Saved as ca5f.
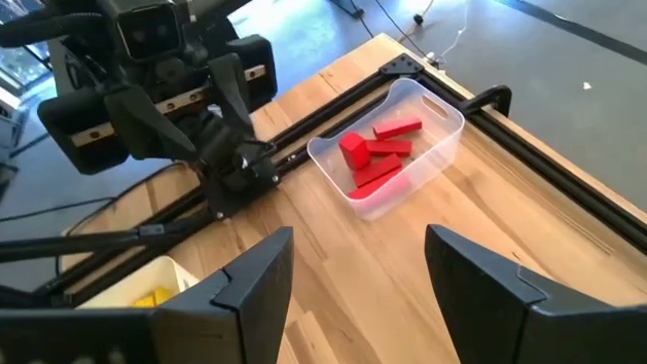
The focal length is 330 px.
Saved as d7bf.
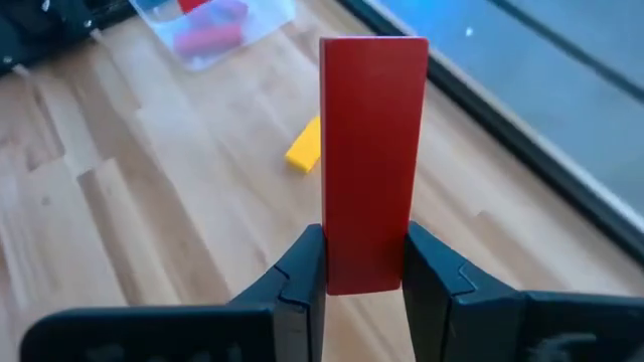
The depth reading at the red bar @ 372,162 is 8.5 cm.
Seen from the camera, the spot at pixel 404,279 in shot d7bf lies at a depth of 8.4 cm.
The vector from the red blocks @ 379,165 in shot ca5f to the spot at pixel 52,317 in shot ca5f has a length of 50.3 cm.
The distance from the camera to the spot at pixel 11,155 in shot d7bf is 38.9 cm.
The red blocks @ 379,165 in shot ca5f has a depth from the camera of 52.4 cm.
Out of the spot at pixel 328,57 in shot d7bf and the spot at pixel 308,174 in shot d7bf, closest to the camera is the spot at pixel 328,57 in shot d7bf.
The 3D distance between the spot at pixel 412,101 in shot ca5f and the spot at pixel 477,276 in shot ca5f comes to 51.5 cm.
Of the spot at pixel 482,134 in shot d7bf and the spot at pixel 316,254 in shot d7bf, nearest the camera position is the spot at pixel 316,254 in shot d7bf.
